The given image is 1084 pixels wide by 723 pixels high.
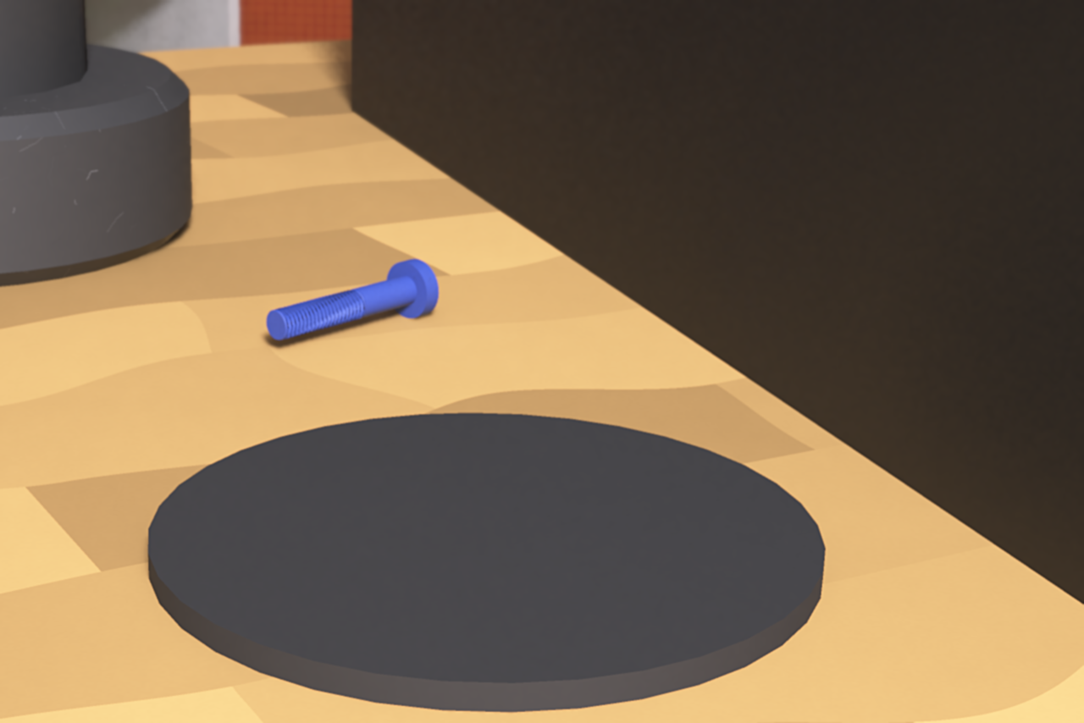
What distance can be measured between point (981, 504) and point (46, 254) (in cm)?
20.3

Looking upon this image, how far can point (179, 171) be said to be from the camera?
0.44 m

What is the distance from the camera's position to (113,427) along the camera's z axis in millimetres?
337

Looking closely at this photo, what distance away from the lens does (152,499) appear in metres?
0.31

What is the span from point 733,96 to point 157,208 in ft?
0.44

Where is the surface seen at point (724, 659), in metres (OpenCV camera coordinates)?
(0.023, 0.038, 0.258)

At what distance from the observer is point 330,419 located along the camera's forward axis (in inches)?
13.55

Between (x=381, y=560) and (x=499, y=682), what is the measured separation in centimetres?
3.9

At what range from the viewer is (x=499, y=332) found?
0.39 m

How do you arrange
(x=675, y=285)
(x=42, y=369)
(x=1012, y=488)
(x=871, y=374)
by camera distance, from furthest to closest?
(x=675, y=285) → (x=42, y=369) → (x=871, y=374) → (x=1012, y=488)

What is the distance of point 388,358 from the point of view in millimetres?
376

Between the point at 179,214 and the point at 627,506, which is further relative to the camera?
the point at 179,214

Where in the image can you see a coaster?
(485, 561)

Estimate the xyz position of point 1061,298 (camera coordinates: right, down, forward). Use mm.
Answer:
(72, -9, 281)

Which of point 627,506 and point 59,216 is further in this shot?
point 59,216

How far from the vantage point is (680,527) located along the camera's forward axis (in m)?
0.29

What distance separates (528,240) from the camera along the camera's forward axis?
1.508ft

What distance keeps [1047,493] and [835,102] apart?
0.08 m
